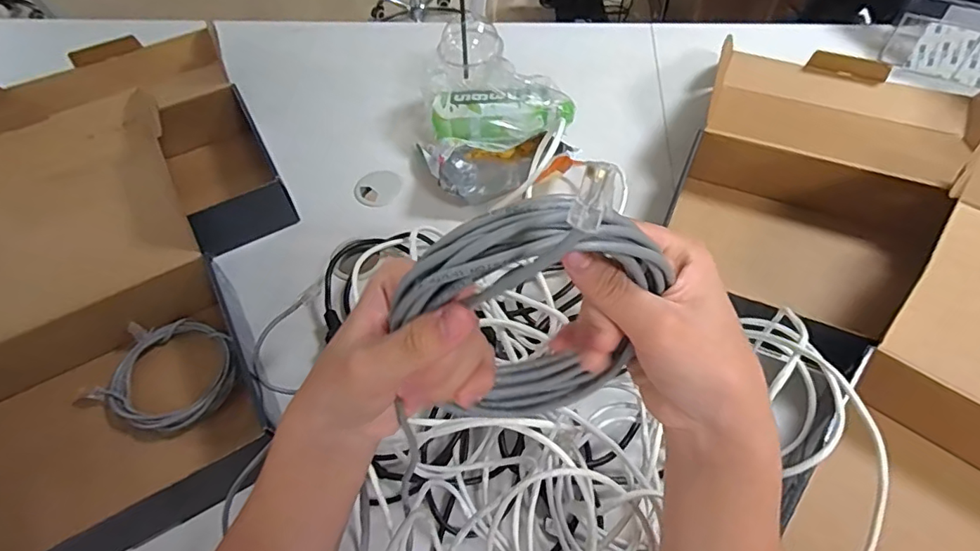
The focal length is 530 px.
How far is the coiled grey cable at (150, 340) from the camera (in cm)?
56.2
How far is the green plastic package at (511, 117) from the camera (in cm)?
73.5
